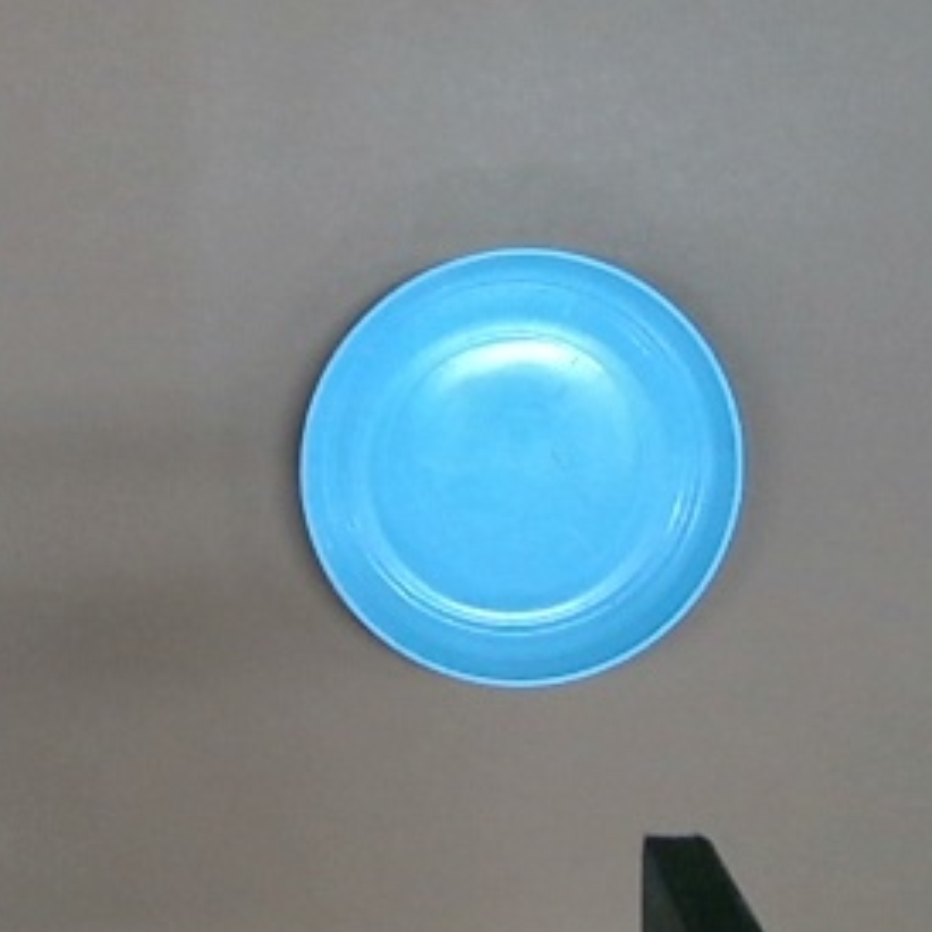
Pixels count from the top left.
- What depth would a depth sensor at the camera report for the blue round plate?
- ~605 millimeters.
- The blue round plate — how wide is it in reality?
- ~198 millimeters.
